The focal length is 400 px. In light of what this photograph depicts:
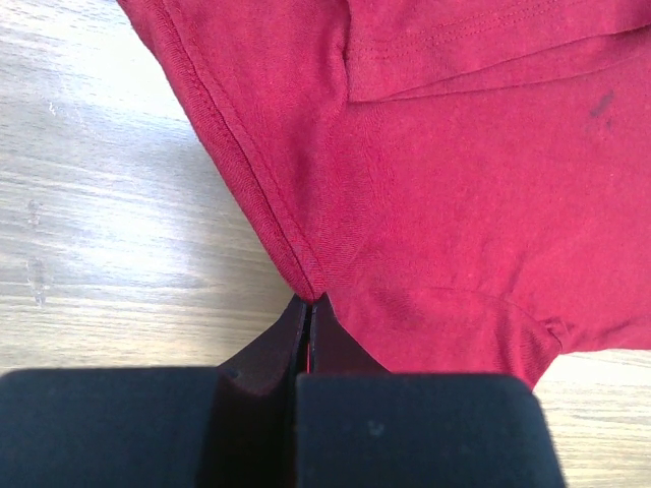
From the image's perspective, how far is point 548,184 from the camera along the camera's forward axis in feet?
0.751

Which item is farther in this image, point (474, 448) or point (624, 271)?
point (624, 271)

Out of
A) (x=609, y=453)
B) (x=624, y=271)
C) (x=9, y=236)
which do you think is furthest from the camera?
(x=609, y=453)

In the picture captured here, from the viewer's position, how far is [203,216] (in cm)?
20.1

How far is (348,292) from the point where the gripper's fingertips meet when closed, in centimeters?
7.0

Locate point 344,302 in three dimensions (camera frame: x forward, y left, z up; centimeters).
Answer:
(21.9, -0.9, -2.9)

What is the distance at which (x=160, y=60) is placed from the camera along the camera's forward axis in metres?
0.160

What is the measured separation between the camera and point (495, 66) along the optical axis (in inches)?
7.88

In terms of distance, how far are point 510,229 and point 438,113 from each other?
8.1 cm

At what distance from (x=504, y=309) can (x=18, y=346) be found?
0.269 meters

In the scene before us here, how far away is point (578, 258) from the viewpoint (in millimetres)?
247

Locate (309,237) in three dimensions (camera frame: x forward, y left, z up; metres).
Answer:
(0.195, 0.009, 0.006)

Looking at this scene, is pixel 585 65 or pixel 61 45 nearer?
pixel 61 45

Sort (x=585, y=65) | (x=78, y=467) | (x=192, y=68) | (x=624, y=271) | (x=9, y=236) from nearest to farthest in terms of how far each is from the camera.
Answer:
1. (x=78, y=467)
2. (x=192, y=68)
3. (x=9, y=236)
4. (x=585, y=65)
5. (x=624, y=271)

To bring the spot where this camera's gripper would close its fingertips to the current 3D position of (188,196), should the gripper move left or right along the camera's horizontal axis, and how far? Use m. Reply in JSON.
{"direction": "left", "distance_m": 0.063}

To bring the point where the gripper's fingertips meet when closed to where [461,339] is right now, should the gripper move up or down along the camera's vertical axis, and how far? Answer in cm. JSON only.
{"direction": "down", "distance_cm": 3.6}

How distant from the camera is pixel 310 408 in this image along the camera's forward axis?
0.032 metres

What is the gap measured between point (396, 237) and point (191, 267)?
0.109m

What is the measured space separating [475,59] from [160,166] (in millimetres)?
161

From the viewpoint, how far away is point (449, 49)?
0.187 m

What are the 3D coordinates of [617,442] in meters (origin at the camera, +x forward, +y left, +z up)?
(0.313, -0.230, -0.154)

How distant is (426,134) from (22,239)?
20.5 cm

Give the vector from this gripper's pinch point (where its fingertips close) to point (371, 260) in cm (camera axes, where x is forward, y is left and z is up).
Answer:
(6.6, -3.0, 1.2)

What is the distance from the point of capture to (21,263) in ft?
0.624

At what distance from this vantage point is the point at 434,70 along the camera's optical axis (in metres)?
0.191

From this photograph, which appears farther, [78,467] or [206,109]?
[206,109]
